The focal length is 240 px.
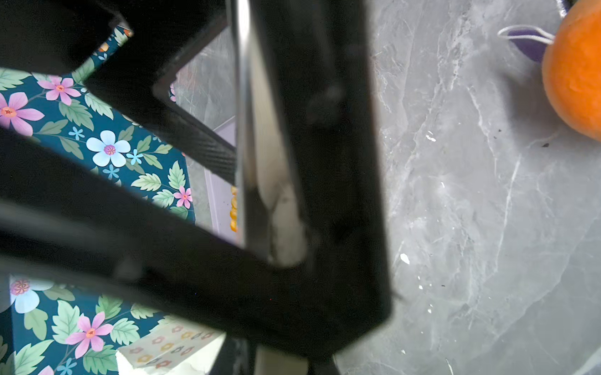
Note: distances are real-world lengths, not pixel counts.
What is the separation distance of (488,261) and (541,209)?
0.068 m

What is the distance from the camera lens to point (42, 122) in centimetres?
44.4

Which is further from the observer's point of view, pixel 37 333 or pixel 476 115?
pixel 37 333

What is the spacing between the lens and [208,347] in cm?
23.3

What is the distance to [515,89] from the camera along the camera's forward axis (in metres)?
0.264

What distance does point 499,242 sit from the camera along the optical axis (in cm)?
28.1

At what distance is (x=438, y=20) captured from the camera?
0.294 m

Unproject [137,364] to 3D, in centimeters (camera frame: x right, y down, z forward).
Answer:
(-15.8, 16.1, 22.0)

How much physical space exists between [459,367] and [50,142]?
78.4 centimetres

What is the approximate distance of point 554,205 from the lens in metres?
0.256

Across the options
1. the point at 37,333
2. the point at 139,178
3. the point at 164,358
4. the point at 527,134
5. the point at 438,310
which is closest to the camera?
the point at 164,358

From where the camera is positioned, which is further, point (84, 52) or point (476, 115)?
point (476, 115)

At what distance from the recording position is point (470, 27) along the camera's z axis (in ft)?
0.916

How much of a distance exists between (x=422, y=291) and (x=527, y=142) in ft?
0.627

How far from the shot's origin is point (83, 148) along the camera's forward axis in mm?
492

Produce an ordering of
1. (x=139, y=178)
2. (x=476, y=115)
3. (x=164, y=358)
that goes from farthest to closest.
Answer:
1. (x=139, y=178)
2. (x=476, y=115)
3. (x=164, y=358)

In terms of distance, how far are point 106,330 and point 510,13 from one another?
0.794m

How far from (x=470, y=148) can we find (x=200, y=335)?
355 mm

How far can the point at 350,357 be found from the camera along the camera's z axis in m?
0.392

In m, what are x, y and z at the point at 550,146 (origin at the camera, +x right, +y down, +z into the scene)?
(0.236, -0.037, 0.254)

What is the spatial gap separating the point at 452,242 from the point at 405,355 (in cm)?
16.1

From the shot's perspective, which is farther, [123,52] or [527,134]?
[527,134]

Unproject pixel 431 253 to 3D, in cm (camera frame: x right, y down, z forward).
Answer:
(16.0, 7.7, 31.8)
